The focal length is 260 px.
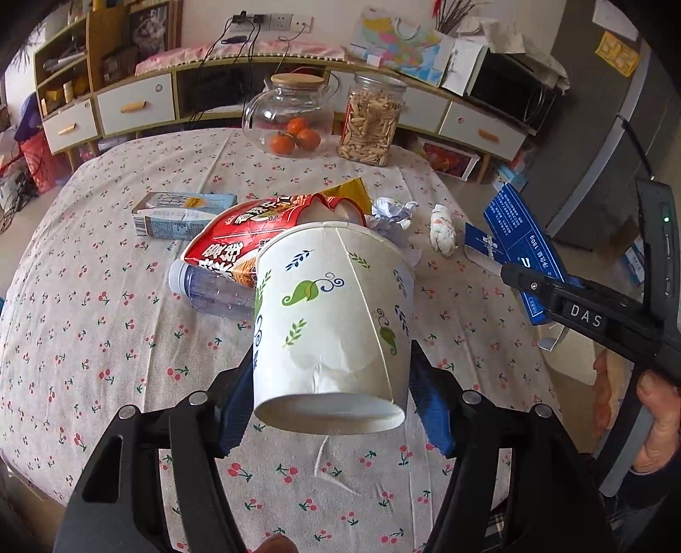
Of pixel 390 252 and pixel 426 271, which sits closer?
pixel 390 252

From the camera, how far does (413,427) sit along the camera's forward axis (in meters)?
0.186

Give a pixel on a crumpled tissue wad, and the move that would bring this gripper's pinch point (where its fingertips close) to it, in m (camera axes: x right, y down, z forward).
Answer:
(443, 230), offset (0.134, -0.098, 0.171)

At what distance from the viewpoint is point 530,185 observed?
1.064 metres

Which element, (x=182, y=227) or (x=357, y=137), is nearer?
(x=182, y=227)

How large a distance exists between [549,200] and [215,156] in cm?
142.6

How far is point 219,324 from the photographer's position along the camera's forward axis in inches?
8.36

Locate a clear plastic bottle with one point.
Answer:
(213,289)

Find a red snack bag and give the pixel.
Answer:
(256, 243)

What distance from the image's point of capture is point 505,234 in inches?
6.91

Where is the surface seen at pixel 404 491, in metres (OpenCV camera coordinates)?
(0.055, 0.165, 0.152)

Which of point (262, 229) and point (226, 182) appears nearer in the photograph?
point (262, 229)

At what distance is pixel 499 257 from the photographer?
0.317 meters

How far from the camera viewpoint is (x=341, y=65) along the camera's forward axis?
2.171 ft

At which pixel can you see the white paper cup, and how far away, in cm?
[332,323], 8.6 cm

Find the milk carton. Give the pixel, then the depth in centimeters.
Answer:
(183, 213), 23.1 centimeters

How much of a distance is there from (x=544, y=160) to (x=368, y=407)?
1.522 meters

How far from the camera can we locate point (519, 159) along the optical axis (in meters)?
1.015

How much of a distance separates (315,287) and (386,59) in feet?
3.789

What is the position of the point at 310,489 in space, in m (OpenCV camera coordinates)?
(-0.018, 0.153, 0.147)

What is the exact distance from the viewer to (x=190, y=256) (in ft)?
0.510

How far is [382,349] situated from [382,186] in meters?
0.338
